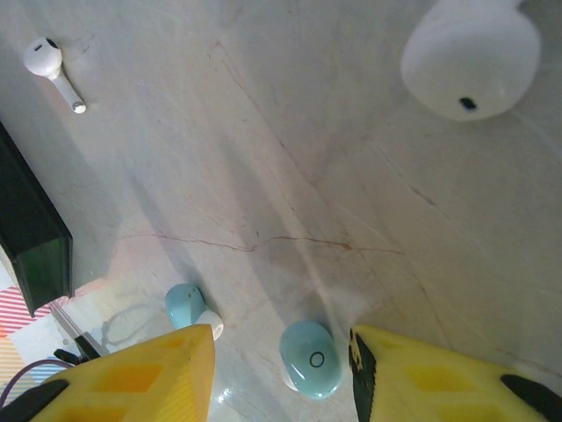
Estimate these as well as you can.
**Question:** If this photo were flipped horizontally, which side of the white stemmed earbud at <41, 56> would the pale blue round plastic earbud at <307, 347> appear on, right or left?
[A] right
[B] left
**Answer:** B

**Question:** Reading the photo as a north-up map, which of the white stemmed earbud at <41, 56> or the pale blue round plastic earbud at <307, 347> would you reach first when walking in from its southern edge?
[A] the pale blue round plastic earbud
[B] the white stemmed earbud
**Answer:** A

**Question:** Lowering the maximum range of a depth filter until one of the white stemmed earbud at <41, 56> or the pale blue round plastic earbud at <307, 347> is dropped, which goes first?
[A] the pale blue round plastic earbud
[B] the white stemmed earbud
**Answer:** B

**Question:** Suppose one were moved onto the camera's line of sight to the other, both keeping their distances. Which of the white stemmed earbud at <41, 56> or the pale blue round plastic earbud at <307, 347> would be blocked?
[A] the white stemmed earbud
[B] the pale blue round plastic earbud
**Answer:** A

